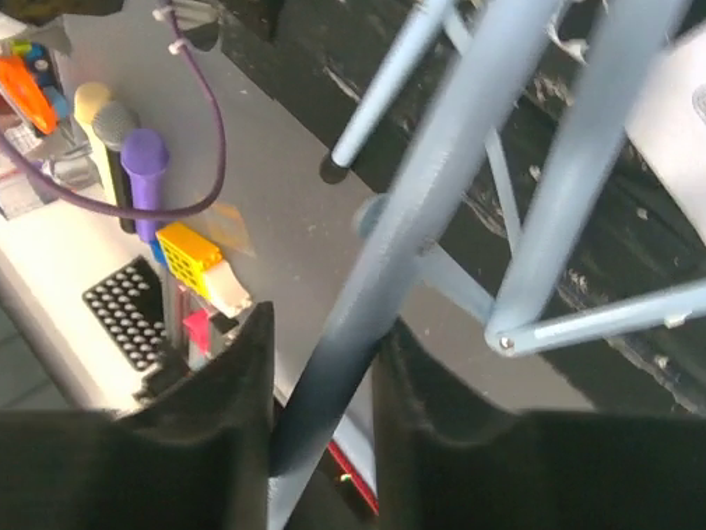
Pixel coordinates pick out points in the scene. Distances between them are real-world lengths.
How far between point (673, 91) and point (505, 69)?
14.4 cm

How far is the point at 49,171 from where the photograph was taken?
0.669 m

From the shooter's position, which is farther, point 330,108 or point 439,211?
point 330,108

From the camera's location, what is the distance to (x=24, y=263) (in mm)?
2083

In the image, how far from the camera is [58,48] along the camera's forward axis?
25.77 inches

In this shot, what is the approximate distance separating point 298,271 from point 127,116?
0.862 ft

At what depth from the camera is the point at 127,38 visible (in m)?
0.513

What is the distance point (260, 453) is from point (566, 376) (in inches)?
10.82

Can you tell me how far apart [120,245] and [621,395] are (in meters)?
2.165

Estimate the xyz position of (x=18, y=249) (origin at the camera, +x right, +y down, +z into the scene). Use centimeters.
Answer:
(-132.3, -6.0, 211.1)

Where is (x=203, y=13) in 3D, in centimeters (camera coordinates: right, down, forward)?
(-11.3, -19.1, 40.3)

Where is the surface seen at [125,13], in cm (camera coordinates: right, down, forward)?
(-21.2, -23.4, 49.2)

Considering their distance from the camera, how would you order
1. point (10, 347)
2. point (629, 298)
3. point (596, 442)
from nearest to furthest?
point (596, 442) < point (629, 298) < point (10, 347)

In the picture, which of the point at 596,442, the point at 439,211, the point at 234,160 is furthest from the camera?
the point at 234,160

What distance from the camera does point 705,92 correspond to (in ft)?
0.656

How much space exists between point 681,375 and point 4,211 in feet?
2.335

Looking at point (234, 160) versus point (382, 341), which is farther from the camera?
point (234, 160)

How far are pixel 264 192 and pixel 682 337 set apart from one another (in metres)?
0.330

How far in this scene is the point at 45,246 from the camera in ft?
6.990

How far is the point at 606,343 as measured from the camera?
0.294 metres

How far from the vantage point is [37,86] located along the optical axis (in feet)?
2.402

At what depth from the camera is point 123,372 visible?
1.900 meters
